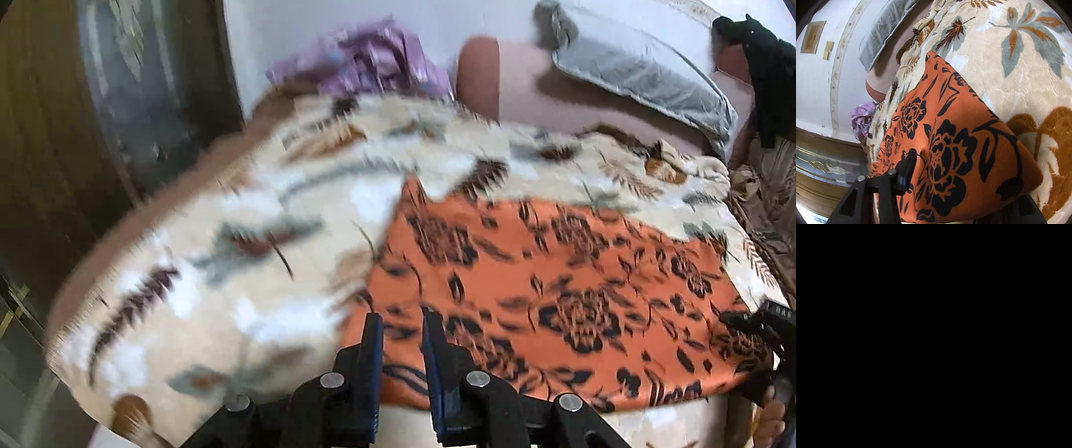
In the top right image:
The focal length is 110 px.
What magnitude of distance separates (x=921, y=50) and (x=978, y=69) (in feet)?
0.875

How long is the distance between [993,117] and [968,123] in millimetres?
20

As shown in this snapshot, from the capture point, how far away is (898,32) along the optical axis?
1.408ft

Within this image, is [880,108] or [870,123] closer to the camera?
[880,108]

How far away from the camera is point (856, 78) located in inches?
29.33

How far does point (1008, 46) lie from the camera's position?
0.092 m

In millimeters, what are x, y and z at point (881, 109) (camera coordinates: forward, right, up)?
(620, -324, 21)

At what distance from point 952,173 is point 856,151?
146.8 centimetres

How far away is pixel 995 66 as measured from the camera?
4.20 inches

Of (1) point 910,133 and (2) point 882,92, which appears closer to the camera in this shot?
(1) point 910,133

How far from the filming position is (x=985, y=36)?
12.8 centimetres

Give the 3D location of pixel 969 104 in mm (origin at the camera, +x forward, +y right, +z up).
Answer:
(83, 28, 6)

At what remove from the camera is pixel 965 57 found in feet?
0.512

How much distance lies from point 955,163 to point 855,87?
107.0cm

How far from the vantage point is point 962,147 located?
74 mm

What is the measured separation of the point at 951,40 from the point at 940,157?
0.235 meters

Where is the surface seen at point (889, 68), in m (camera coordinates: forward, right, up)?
(0.538, -0.249, 0.247)

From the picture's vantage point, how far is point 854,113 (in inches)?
24.53

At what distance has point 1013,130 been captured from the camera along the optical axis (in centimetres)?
7.6

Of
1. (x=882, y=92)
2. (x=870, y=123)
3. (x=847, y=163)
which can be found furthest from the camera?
(x=847, y=163)

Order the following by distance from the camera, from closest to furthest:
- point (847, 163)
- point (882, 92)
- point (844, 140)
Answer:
point (882, 92), point (847, 163), point (844, 140)

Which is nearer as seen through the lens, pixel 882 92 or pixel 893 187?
pixel 893 187

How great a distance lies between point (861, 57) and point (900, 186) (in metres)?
0.611
